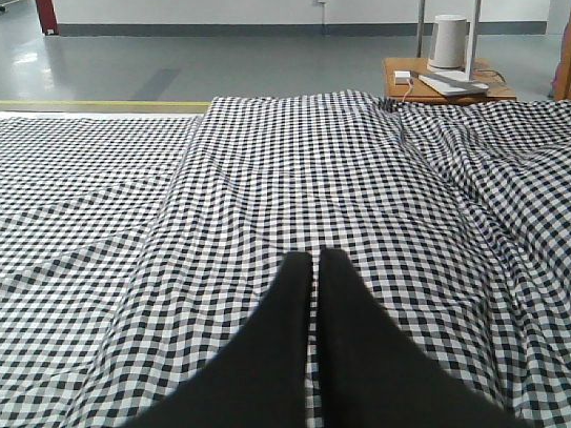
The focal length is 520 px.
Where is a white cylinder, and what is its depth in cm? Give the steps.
Pixel: (447, 43)
Edge pixels: (446, 69), (449, 15)
Size in the image = √((449 − 446)² + (69 − 15)²) = 54 px
Real size ≈ 18.8 cm
Depth = focal length × real size ÷ size in the image = 520 × 18.8 ÷ 54 = 181.0 cm
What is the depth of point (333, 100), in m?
1.352
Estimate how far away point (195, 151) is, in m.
1.114
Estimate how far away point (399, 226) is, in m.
0.801
